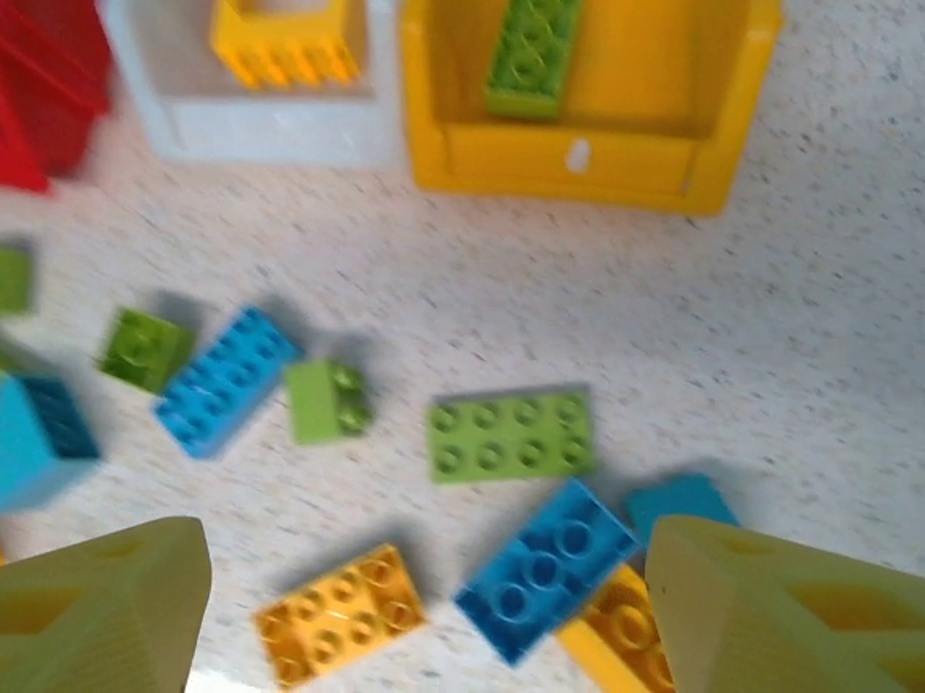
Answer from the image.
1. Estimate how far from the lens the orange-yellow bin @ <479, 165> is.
9.6 inches
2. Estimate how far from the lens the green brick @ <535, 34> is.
10.5 inches
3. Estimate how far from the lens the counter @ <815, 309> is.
9.6 inches
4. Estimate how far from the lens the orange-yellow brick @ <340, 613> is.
9.3 inches
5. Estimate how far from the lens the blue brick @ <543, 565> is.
8.8 inches
